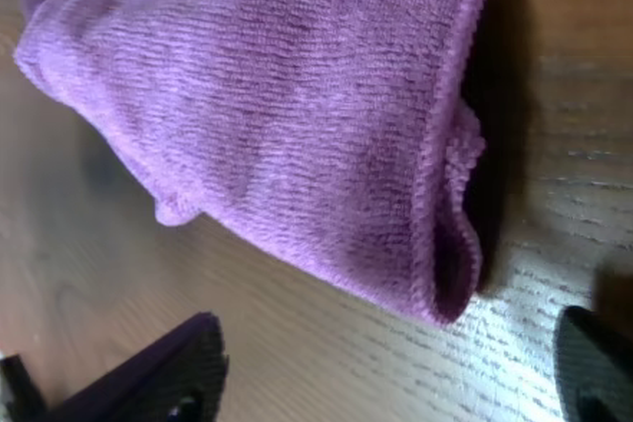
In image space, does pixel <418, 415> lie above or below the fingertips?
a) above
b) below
b
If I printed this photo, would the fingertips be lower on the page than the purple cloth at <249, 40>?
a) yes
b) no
a
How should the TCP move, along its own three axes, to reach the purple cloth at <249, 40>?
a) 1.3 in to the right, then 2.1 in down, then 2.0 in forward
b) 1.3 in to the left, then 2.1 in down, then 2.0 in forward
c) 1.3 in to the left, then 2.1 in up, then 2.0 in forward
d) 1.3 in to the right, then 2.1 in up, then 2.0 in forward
c
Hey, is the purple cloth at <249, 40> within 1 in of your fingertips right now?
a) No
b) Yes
a
